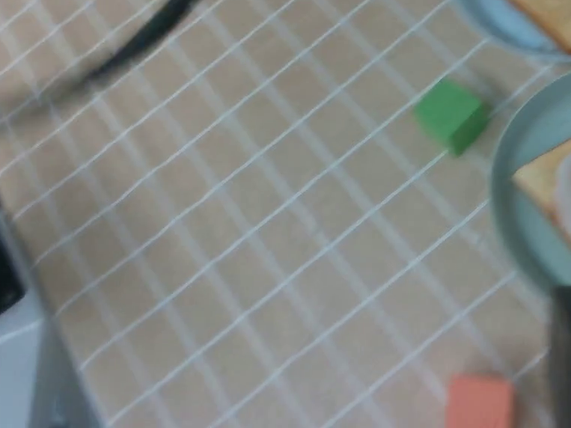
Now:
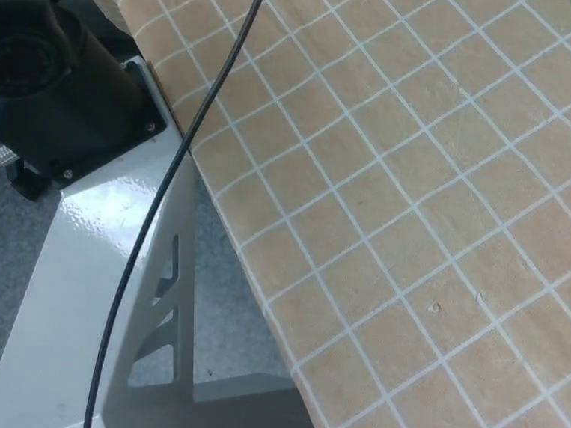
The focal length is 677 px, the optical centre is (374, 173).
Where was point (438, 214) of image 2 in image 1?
[300, 383]
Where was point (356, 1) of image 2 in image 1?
[212, 133]
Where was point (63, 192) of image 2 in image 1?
out of view
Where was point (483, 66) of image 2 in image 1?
[340, 207]
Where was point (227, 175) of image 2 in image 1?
[92, 343]
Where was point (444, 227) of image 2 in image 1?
[306, 397]
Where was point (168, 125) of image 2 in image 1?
[28, 289]
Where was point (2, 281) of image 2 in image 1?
out of view
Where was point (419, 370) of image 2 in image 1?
out of view
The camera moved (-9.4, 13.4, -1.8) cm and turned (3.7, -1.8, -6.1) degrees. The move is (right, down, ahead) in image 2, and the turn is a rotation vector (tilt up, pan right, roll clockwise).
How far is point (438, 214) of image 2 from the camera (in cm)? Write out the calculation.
Match in image 1: (300, 383)
Lens distortion: small
Corrected for the turn = (300, 383) rotated by (-3.7, 1.8, 6.1) degrees = (295, 423)
Disparity in y = 423 − 214 = 209 px
Pixels from centre = 423 − 173 = 250 px
Depth = (focal length × move down − pixels from centre × move ahead) / disparity = (677 × 13.4 − 250 × (-1.8)) / 209 = (9071.8 − (-450)) / 209 = 9521.8 / 209 = 45.6 cm
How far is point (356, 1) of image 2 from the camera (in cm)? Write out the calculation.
Match in image 1: (212, 133)
Lens distortion: small
Corrected for the turn = (212, 133) rotated by (-3.7, 1.8, 6.1) degrees = (237, 161)
Disparity in y = 161 − 1 = 160 px
Pixels from centre = 161 − 173 = -12 px
Depth = (focal length × move down − pixels from centre × move ahead) / disparity = (677 × 13.4 − (-12) × (-1.8)) / 160 = (9071.8 − 21.6) / 160 = 9050.2 / 160 = 56.6 cm
